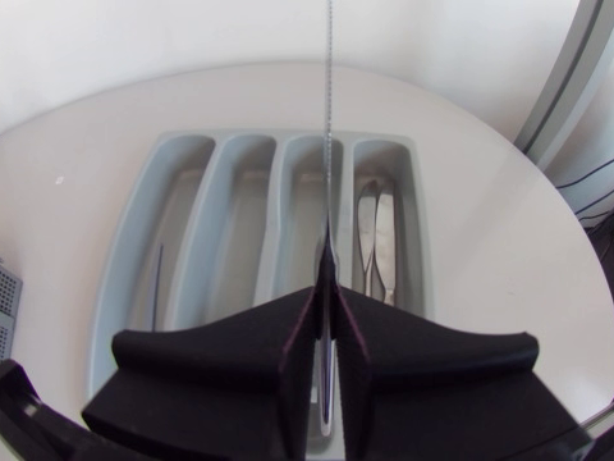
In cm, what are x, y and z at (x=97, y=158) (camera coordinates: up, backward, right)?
(11.2, -37.8, -34.8)

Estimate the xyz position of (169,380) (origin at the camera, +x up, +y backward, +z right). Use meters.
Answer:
(-0.028, -0.044, -0.026)

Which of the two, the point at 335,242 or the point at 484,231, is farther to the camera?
the point at 484,231

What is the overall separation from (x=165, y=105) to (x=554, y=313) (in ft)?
2.073

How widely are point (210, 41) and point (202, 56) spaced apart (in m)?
0.039

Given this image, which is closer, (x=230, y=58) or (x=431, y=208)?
(x=431, y=208)

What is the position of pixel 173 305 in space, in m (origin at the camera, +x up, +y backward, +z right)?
(-0.059, -0.205, -0.105)

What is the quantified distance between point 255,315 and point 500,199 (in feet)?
1.120

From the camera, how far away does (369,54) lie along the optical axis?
1.520ft

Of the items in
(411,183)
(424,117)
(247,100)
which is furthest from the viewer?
(247,100)

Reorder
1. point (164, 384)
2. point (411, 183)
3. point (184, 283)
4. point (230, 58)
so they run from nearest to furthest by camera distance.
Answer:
point (164, 384)
point (184, 283)
point (411, 183)
point (230, 58)

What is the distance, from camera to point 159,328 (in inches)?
9.61

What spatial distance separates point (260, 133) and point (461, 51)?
44.3cm

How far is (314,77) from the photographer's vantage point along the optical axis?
43.6cm

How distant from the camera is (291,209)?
29.9 cm

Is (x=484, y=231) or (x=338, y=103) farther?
(x=338, y=103)

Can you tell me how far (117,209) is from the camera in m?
0.322

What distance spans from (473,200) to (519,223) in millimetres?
67

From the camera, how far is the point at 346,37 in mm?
437

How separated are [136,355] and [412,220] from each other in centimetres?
23.3

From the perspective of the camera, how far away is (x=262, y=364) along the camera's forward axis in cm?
4.4

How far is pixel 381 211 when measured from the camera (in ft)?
0.957

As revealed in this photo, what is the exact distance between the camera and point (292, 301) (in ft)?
0.280
